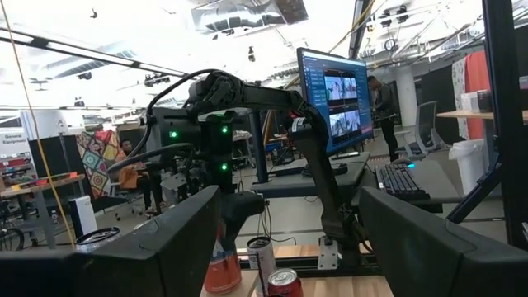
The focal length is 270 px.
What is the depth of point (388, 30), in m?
4.762
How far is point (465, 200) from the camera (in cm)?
58.7
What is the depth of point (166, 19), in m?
3.943
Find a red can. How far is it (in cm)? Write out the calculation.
Position in the image: (286, 284)
Endpoints: (268, 282), (300, 282)
Span in pixels = 300 - 268 = 32 px
Actual span: about 5.9 cm
Distance = focal length * actual span / span in pixels = 270 * 5.9 / 32 = 49.8 cm
